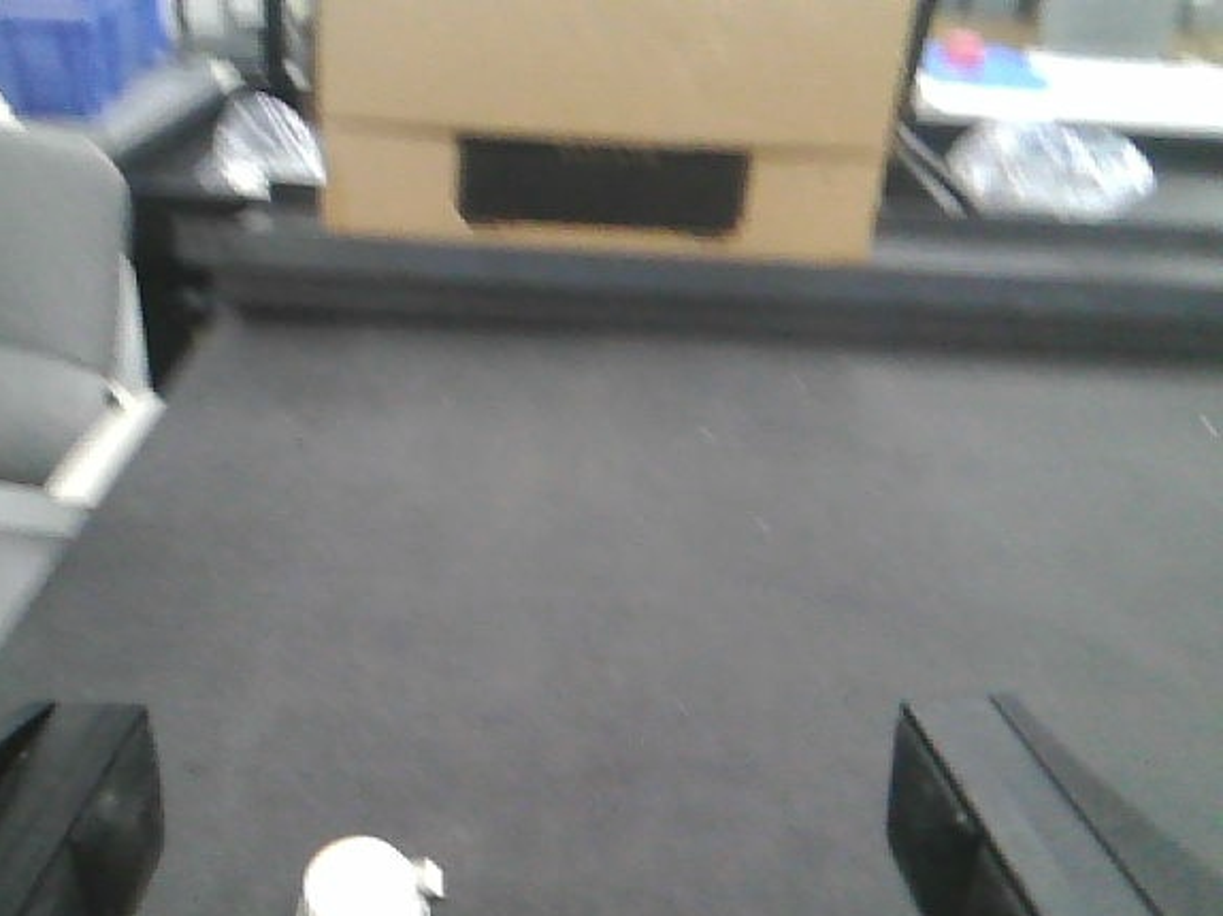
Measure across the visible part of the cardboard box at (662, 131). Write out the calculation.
Physical size ≈ 45.9 cm
Opposite edges: (324, 131), (889, 131)
Apparent size = 889 - 324 = 565 px
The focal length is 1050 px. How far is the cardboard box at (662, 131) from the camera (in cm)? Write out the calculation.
Distance = focal length × physical size / apparent size = 1050 × 45.9 / 565 = 85.3 cm
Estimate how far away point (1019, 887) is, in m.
0.08
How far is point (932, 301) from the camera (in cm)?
89.5
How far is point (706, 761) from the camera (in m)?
0.50
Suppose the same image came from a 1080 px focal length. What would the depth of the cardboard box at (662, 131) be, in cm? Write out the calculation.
Distance = focal length × physical size / apparent size = 1080 × 45.9 / 565 = 87.7 cm
